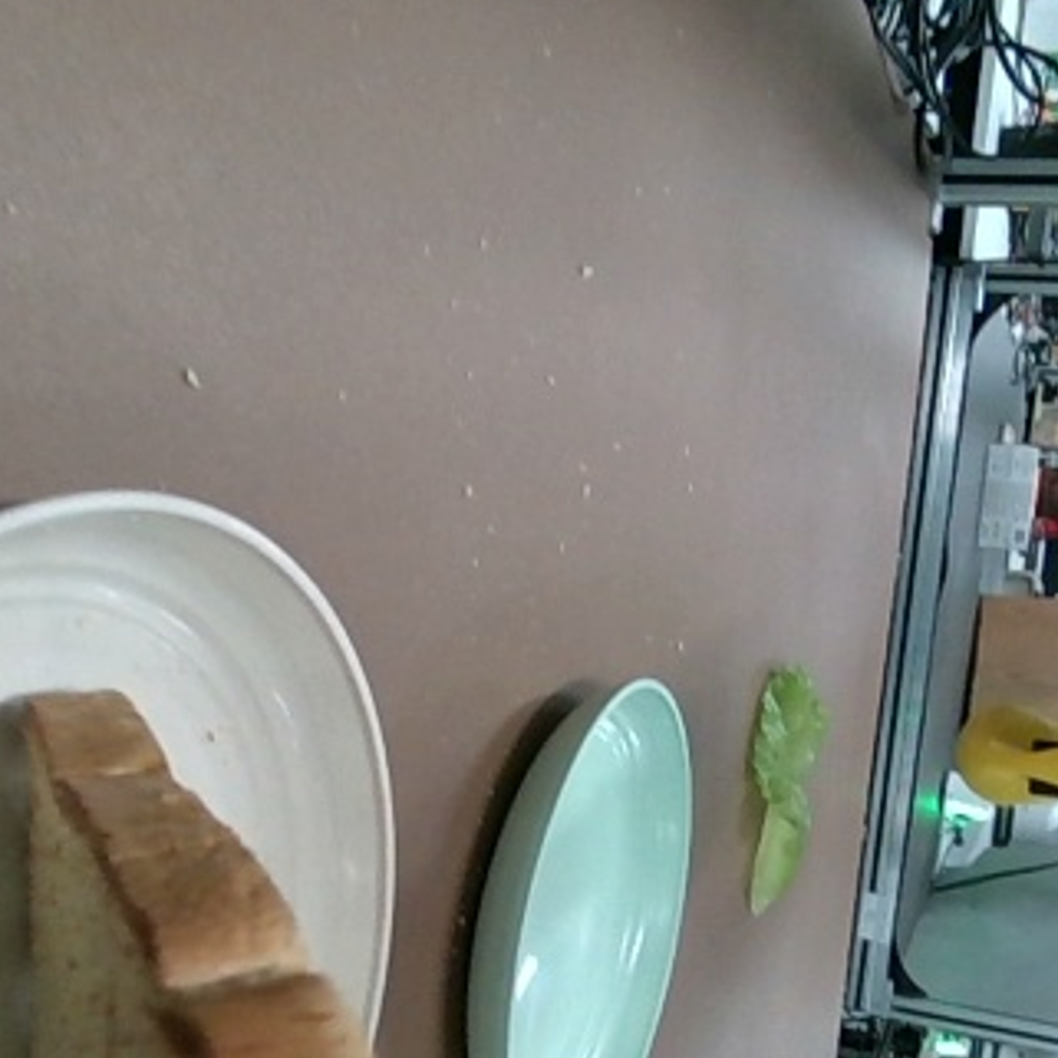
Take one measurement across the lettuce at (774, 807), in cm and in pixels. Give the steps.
Physical size: about 17.3 cm
Endpoints: (757, 914), (798, 667)
Size in pixels = sqrt((798 - 757)^2 + (914 - 667)^2) = 250 px
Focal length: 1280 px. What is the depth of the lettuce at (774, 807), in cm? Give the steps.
Distance = focal length * physical size / size in pixels = 1280 * 17.3 / 250 = 88.6 cm
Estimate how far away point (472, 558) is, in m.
0.39
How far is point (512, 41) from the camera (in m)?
0.37
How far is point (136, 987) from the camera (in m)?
0.15
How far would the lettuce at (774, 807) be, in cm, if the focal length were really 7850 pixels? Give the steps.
Distance = focal length * physical size / size in pixels = 7850 * 17.3 / 250 = 543.2 cm
